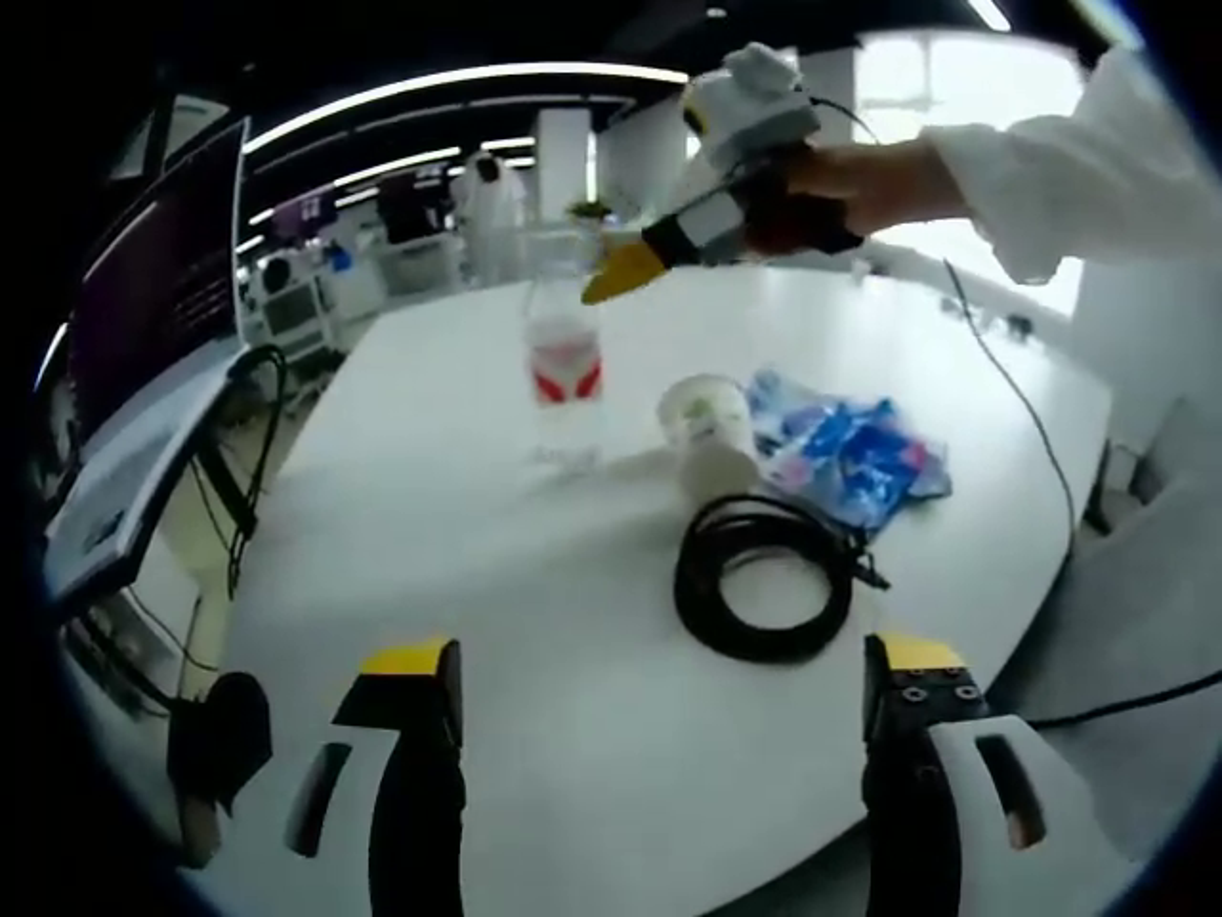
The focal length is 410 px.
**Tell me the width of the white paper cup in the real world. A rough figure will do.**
Approximately 5 centimeters.

